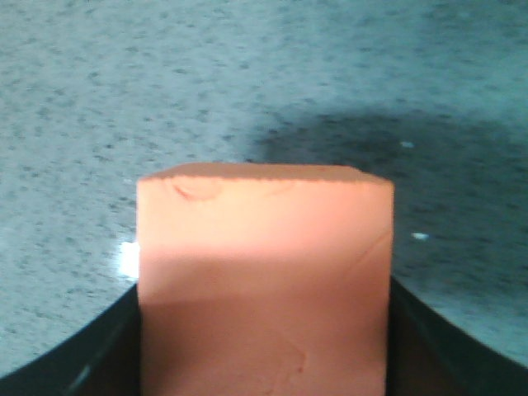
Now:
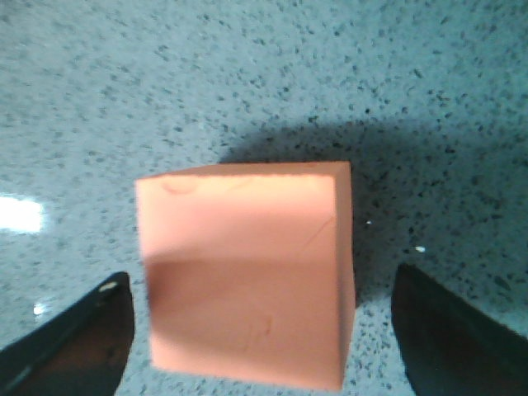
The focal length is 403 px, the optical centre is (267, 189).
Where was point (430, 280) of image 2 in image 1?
on the gripper
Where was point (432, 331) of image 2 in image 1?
on the gripper
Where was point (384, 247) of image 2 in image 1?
hidden
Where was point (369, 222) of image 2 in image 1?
hidden
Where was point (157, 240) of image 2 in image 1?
moved
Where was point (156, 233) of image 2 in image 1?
moved
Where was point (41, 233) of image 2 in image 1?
out of view
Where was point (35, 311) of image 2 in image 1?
out of view
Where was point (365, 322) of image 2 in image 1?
hidden
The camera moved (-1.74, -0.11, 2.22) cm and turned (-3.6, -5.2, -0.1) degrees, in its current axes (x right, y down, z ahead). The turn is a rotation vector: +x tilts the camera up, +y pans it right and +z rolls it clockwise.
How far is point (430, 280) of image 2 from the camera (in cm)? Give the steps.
In image 1: it moves with the camera, so can't triangulate
Depth by eye ≈ 10.3 cm
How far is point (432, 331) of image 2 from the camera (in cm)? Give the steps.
In image 1: it moves with the camera, so can't triangulate
Depth by eye ≈ 9.2 cm
